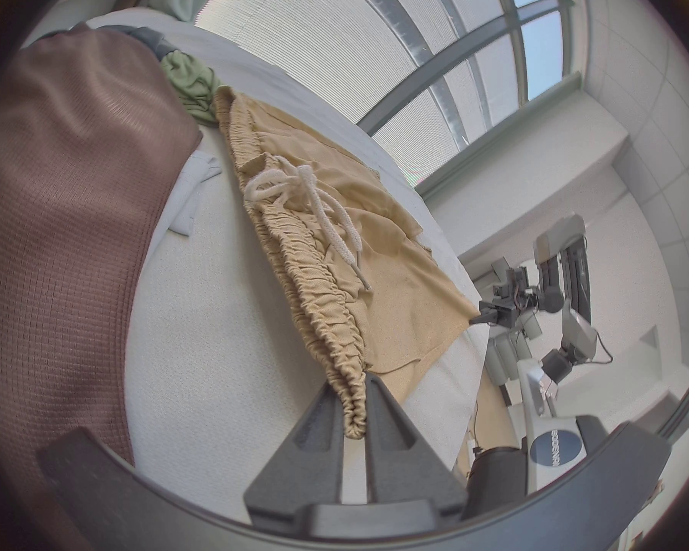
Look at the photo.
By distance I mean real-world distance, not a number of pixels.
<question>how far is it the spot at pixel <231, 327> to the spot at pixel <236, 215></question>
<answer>about 8.8 cm</answer>
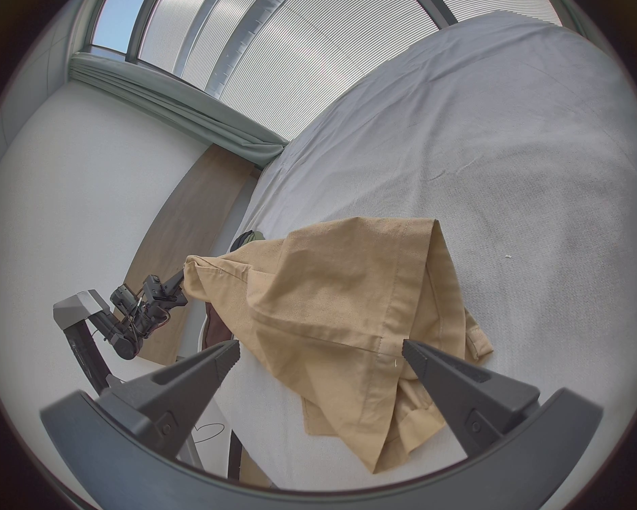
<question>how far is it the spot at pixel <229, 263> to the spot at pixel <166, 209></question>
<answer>about 100.5 cm</answer>
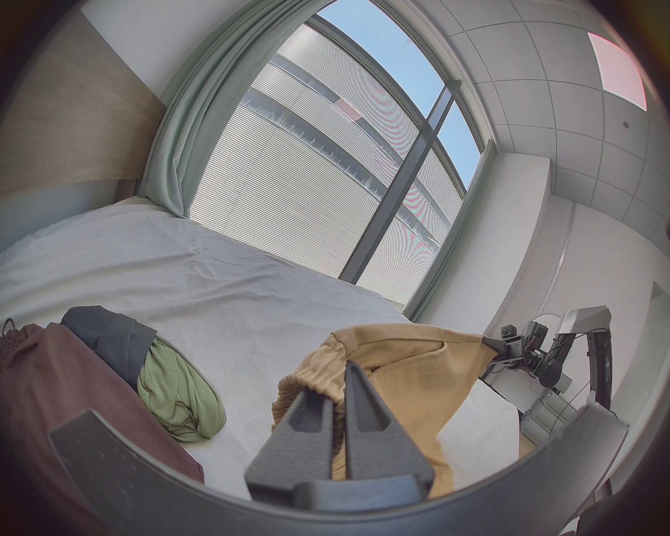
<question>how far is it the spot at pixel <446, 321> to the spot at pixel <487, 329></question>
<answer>about 46.7 cm</answer>
